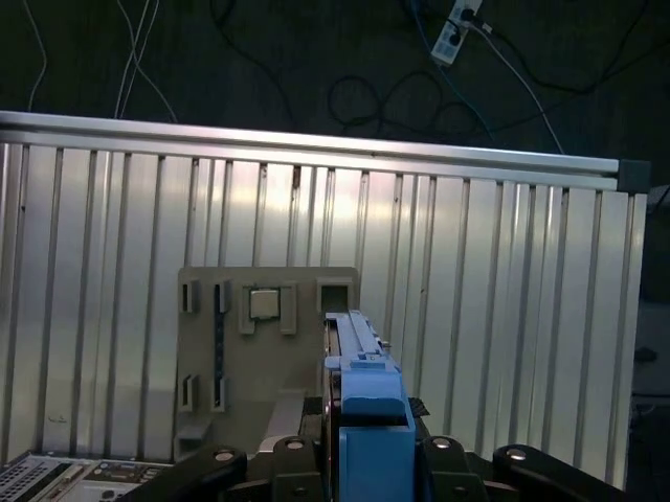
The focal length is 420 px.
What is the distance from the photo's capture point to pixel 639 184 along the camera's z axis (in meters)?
0.488

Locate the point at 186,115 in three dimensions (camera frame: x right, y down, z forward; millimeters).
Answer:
(-469, -454, 1320)

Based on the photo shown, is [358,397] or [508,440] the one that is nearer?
[358,397]

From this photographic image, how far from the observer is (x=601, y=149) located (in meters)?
1.339

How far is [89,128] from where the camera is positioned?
1.572 ft

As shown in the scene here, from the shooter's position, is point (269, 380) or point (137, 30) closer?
point (269, 380)

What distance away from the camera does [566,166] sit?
0.486m

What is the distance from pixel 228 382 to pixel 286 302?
0.374ft

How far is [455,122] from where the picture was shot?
4.368ft

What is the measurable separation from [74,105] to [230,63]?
0.523 meters

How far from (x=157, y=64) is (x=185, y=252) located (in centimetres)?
110.9

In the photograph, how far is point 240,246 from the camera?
19.07 inches

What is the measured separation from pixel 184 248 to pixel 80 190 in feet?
0.462

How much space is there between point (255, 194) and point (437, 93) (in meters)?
1.046

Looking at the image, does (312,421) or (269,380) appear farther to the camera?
(269,380)

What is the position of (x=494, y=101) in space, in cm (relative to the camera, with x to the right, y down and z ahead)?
(52.1, -50.3, 133.2)

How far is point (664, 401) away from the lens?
955 millimetres

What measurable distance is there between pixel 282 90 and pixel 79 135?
932 millimetres

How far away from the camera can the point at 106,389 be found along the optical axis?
483mm

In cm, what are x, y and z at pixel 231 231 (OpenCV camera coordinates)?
(-11.8, -3.0, 48.4)

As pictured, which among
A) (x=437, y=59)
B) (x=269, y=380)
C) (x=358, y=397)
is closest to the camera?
(x=358, y=397)

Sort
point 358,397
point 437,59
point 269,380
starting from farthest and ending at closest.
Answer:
1. point 437,59
2. point 269,380
3. point 358,397

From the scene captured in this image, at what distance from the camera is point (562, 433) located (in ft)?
1.605
